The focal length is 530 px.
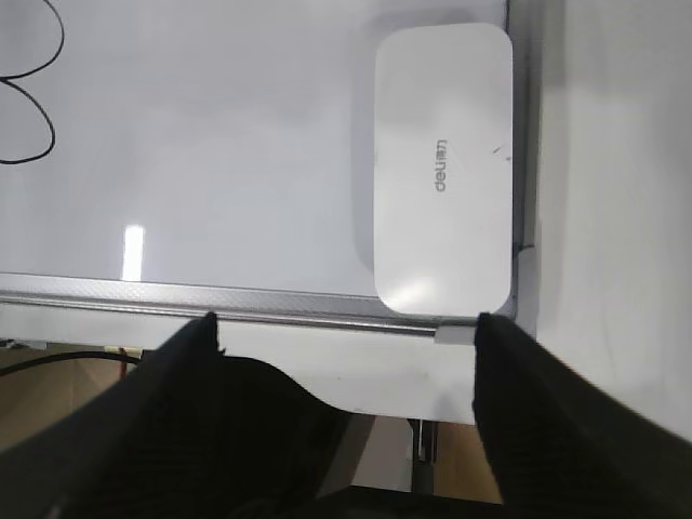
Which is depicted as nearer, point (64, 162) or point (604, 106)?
point (604, 106)

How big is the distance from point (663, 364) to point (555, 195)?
0.097 metres

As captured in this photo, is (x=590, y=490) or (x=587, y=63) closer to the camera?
(x=590, y=490)

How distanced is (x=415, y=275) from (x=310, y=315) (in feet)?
0.238

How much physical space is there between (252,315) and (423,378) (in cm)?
9.9

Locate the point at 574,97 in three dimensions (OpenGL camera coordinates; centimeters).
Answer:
(11.0, 6.9, -26.0)

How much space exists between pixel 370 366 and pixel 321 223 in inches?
3.25

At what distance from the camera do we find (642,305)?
0.259 meters

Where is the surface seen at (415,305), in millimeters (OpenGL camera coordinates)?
(31, -30, -243)

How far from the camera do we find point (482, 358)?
112 mm

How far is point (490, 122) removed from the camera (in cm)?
23.4

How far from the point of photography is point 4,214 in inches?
12.55

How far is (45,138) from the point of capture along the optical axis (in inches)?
12.32

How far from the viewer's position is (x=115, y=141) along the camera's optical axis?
305 millimetres

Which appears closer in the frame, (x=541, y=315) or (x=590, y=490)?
(x=590, y=490)

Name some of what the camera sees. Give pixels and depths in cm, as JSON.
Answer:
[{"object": "eraser", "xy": [443, 168], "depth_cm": 23.7}]

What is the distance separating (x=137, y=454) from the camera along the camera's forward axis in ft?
0.248

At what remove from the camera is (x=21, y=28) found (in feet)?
1.035
